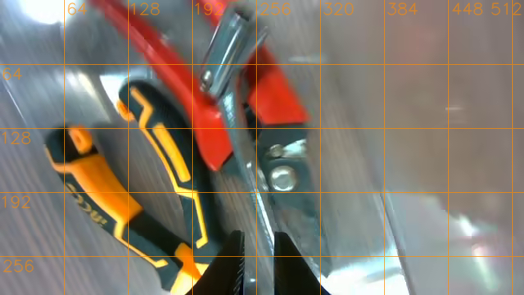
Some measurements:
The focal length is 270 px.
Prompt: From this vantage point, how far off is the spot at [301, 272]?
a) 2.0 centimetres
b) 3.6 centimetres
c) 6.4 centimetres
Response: c

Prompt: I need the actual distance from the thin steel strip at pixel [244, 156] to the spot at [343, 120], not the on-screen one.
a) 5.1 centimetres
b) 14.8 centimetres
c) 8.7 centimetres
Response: a

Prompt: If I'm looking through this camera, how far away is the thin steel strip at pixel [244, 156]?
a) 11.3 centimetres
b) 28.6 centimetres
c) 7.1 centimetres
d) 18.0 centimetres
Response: a

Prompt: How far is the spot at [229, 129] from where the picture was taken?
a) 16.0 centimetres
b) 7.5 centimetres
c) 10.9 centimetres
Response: c

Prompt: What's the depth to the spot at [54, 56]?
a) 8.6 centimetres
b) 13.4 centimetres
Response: b

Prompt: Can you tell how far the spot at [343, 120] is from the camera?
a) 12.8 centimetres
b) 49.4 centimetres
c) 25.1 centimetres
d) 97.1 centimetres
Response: a

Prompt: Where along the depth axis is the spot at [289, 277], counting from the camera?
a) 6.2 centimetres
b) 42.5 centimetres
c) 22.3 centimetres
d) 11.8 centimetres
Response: a

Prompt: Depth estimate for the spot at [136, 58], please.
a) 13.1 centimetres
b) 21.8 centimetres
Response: a

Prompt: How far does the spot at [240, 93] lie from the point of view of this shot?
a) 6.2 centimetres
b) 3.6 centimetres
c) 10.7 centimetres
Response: c

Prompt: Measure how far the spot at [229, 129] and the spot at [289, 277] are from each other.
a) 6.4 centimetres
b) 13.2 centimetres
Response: a

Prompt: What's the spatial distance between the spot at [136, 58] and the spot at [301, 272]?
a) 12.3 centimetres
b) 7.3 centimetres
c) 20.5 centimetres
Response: a

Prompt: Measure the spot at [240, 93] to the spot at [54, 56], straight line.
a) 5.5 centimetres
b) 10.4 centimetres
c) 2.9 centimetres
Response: b

